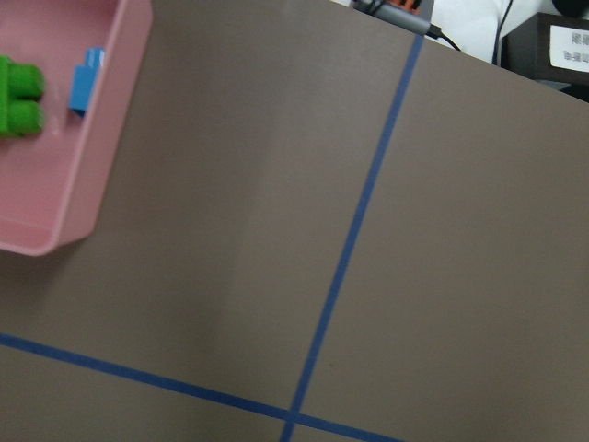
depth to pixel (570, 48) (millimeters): 504
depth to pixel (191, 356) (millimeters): 395
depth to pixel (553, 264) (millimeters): 451
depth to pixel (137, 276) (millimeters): 390
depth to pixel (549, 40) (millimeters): 501
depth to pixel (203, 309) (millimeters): 398
